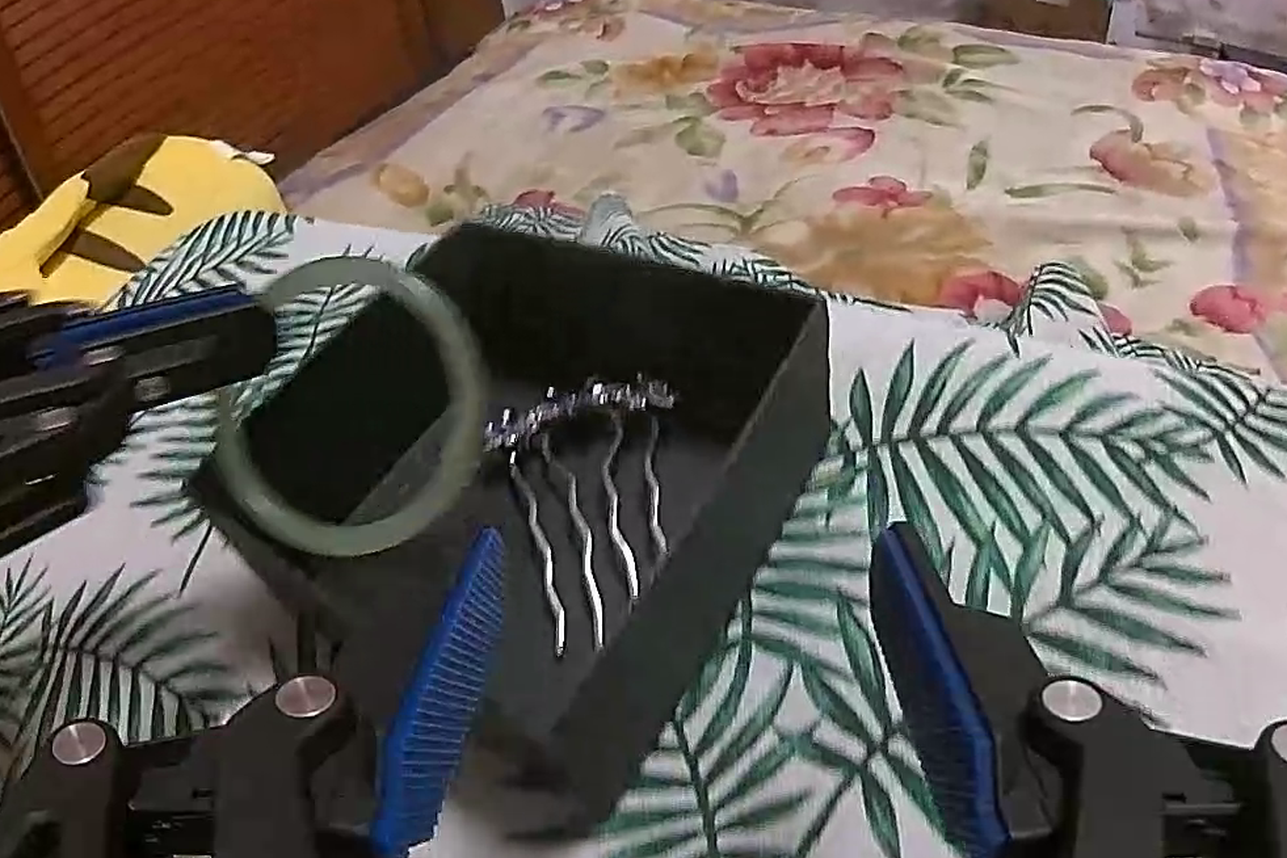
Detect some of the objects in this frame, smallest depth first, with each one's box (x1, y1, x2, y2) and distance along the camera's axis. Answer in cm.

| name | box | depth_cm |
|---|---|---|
| black box | [192, 226, 829, 830] | 22.3 |
| silver hair comb | [483, 378, 677, 659] | 24.3 |

